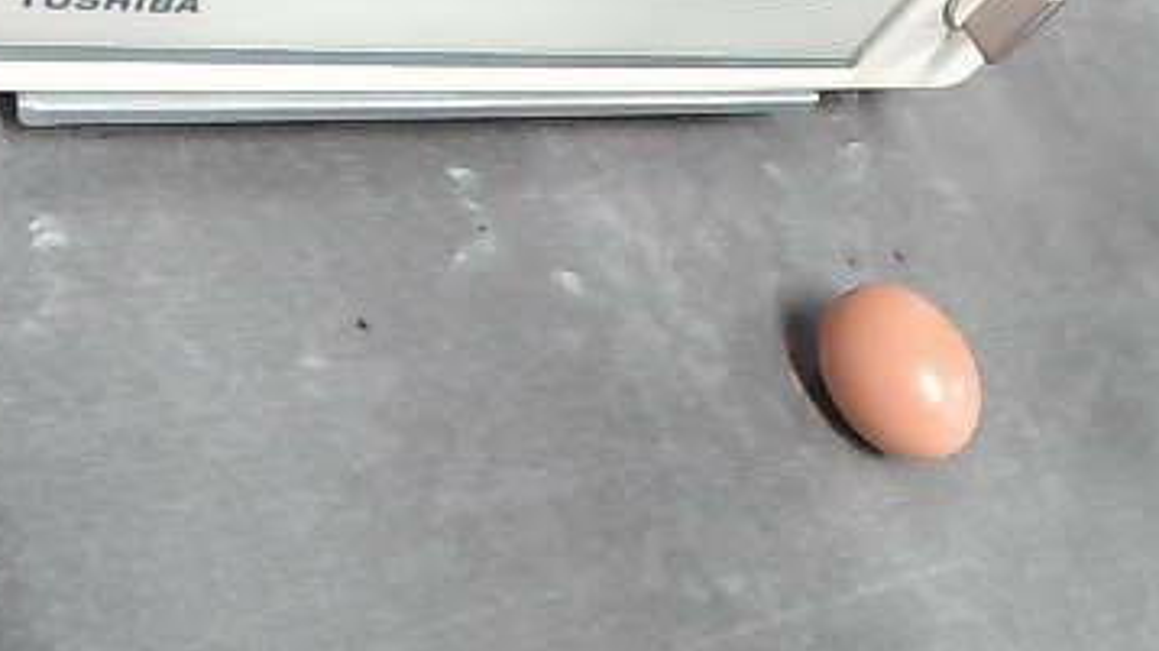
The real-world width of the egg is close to sixty millimetres.
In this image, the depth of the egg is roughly four hundred fifty millimetres.
